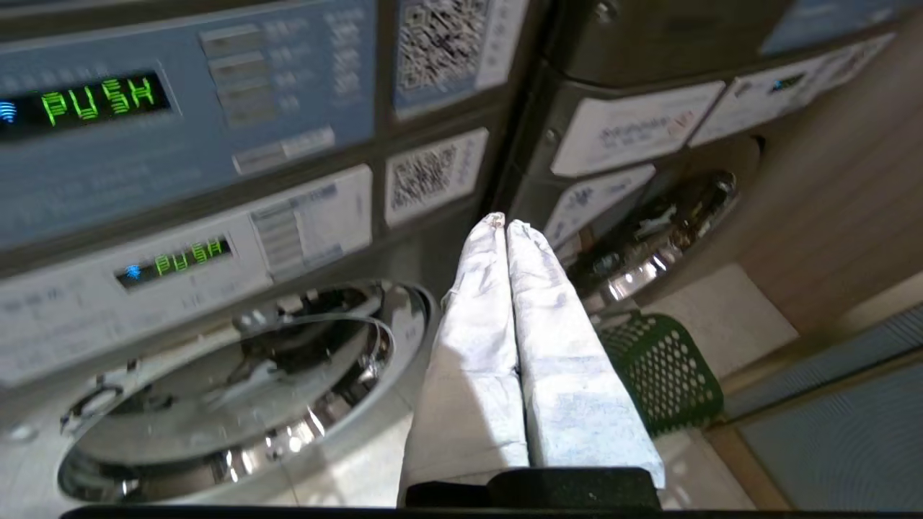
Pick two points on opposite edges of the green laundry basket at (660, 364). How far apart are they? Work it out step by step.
True span: about 27.9 cm
Edge pixels: (633, 312), (693, 426)
Span in the image = sqrt((693 - 633)^2 + (426 - 312)^2) = 129 px
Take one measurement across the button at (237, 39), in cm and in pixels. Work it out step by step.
True span: about 3.0 cm
Edge pixels: (202, 45), (263, 35)
Span in the image = sqrt((263 - 202)^2 + (45 - 35)^2) = 62 px
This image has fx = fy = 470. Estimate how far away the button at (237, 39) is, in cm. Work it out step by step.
Depth = focal length * true span / span in the image = 470 * 3.0 / 62 = 22.7 cm
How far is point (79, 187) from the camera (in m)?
0.24
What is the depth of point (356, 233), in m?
0.43
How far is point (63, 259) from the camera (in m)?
0.27
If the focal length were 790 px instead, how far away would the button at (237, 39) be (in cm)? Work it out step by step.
Depth = focal length * true span / span in the image = 790 * 3.0 / 62 = 38.2 cm
